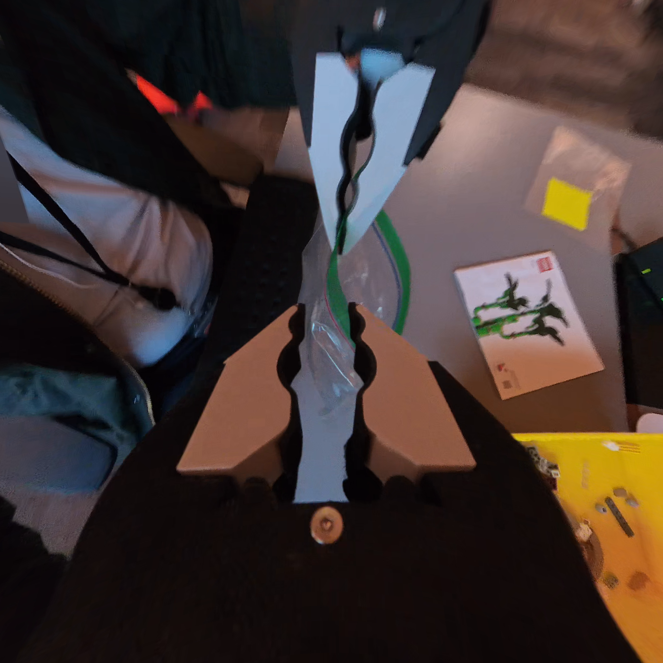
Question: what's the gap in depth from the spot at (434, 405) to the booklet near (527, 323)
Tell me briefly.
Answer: About 34.2 cm further away.

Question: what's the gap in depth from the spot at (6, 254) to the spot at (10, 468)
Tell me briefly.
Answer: About 12.0 cm further away.

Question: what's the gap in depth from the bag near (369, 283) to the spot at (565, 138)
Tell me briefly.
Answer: About 11.6 cm further away.

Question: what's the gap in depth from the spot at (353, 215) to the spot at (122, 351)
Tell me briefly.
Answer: About 20.4 cm further away.

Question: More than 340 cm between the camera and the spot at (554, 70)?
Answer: No.

